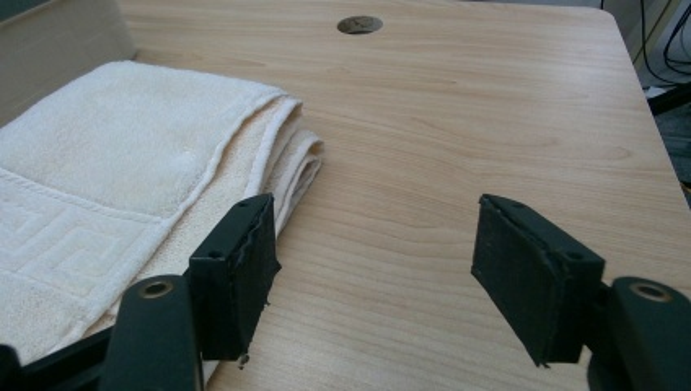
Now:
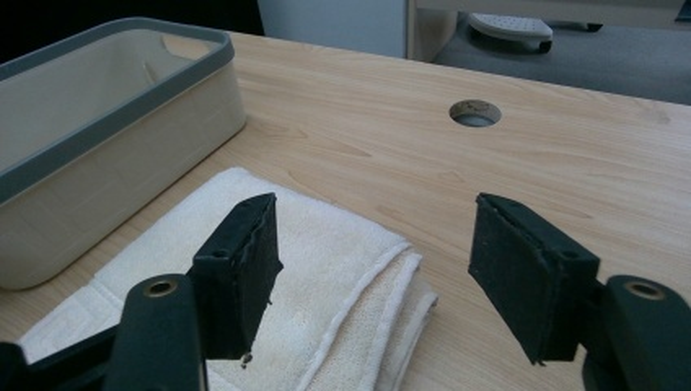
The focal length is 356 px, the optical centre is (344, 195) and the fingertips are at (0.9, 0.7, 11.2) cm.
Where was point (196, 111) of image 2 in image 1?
[72, 29]
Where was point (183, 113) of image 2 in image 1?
[56, 27]
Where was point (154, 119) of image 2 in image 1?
[19, 28]
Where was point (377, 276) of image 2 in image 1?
[255, 113]
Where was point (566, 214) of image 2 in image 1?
[435, 83]
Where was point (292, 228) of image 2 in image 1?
[176, 93]
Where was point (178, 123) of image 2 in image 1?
[52, 38]
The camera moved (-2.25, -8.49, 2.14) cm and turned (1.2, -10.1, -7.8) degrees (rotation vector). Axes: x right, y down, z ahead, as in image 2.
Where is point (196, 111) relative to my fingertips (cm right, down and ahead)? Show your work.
In image 1: (72, 29)
Lens distortion: small
Corrected for the turn = (72, 29) rotated by (-1.2, 10.1, 7.8) degrees = (183, 27)
Shift in y = 27 − 111 = -84 px
Pixels from centre = 27 − 195 = -168 px
Depth = (focal length × move down − pixels from centre × move ahead) / shift = (356 × (-8.49) − (-168) × 2.14) / (-84) = (-3022.44 − (-359.52)) / (-84) = -2662.92 / (-84) = 31.7 cm
Right of the camera = (x − centre x) × depth / focal length = (196 − 344) × 31.7 / 356 = -13.2 cm
Down from the camera = (y − centre y) × depth / focal length = (111 − 195) × 31.7 / 356 = -7.5 cm
Offset = (right, down, depth) − fingertips = (-13.2, -7.5, 31.7) − (0.9, 0.7, 11.2) = (-14.1, -8.2, 20.5) cm
Between the fingers? no
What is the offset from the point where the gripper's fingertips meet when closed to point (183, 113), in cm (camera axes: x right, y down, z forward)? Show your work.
In image 1: (56, 27)
Lens distortion: small
Corrected for the turn = (56, 27) rotated by (-1.2, 10.1, 7.8) degrees = (171, 24)
Shift in y = 24 − 113 = -89 px
Pixels from centre = 24 − 195 = -171 px
Depth = (focal length × move down − pixels from centre × move ahead) / shift = (356 × (-8.49) − (-171) × 2.14) / (-89) = (-3022.44 − (-365.94)) / (-89) = -2656.5 / (-89) = 29.8 cm
Right of the camera = (x − centre x) × depth / focal length = (183 − 344) × 29.8 / 356 = -13.5 cm
Down from the camera = (y − centre y) × depth / focal length = (113 − 195) × 29.8 / 356 = -6.9 cm
Offset = (right, down, depth) − fingertips = (-13.5, -6.9, 29.8) − (0.9, 0.7, 11.2) = (-14.4, -7.6, 18.6) cm
Between the fingers? no
